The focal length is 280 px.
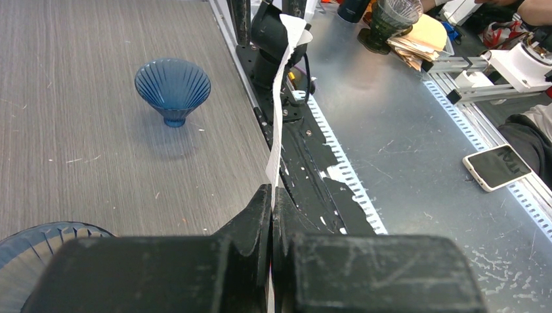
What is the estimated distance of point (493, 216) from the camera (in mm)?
518

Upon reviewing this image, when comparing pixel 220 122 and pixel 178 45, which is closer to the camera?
pixel 220 122

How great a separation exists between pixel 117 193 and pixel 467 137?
2.270 feet

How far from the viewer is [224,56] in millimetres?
553

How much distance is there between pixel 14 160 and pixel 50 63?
176mm

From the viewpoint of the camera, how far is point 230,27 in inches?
23.88

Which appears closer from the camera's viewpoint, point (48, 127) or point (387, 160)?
point (48, 127)

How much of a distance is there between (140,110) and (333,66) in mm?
411

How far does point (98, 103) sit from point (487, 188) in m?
0.694

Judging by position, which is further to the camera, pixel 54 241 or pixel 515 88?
pixel 515 88

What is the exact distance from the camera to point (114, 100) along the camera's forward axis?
0.426 m

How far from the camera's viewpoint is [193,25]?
57.8 cm

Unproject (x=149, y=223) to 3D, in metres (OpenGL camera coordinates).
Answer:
(-0.154, -0.082, -0.345)

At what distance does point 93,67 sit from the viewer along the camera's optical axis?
45.0 cm

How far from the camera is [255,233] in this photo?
0.084 m

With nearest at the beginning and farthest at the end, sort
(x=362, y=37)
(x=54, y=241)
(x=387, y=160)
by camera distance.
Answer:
(x=54, y=241) < (x=387, y=160) < (x=362, y=37)

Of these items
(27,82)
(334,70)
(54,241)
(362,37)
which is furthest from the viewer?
(362,37)

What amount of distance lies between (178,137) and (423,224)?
41.3 cm

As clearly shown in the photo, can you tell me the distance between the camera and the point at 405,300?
3.0 centimetres

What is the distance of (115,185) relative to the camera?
359 mm

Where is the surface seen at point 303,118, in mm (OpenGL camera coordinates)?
(50, 70, -516)

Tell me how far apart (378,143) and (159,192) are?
0.390 m

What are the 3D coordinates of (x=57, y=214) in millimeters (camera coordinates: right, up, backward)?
(-250, -67, -321)
